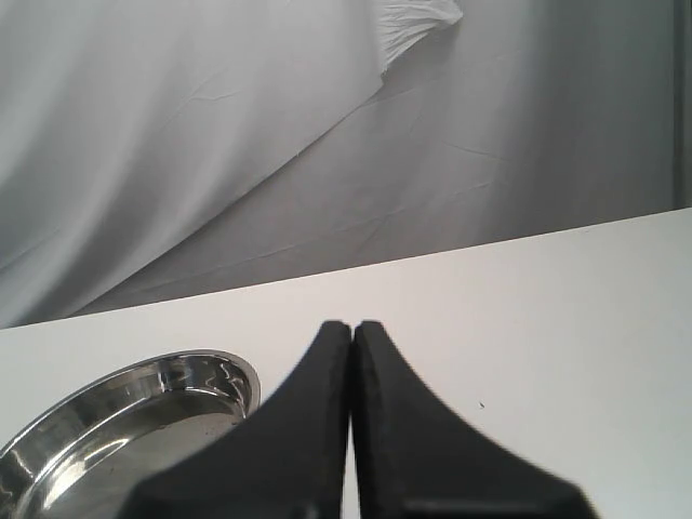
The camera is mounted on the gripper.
closer one? pixel (474, 371) / pixel (177, 373)
pixel (474, 371)
closer one? pixel (583, 136) / the plate located at (234, 373)
the plate located at (234, 373)
closer one? pixel (367, 69) / pixel (122, 250)
pixel (367, 69)
